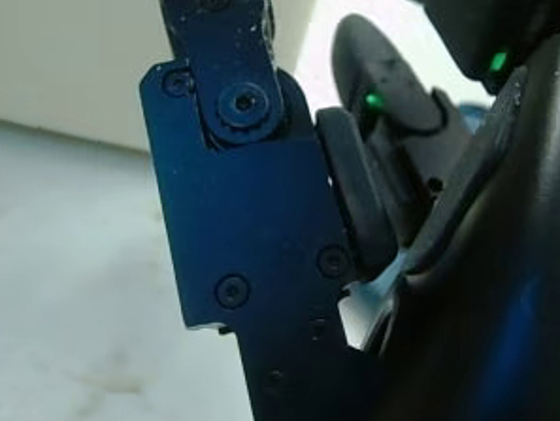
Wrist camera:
**Question:** Would the point at column 6, row 34 be farther from the viewpoint than the point at column 368, row 6? Yes or no?
**Answer:** no

**Question:** Need depth of the point at column 129, row 14 from the camera.
**Answer:** 20.6 cm

**Question:** Not the pixel distance, the real one: how far is the point at column 6, row 34 from the point at column 368, row 6?
**Answer:** 40.6 cm

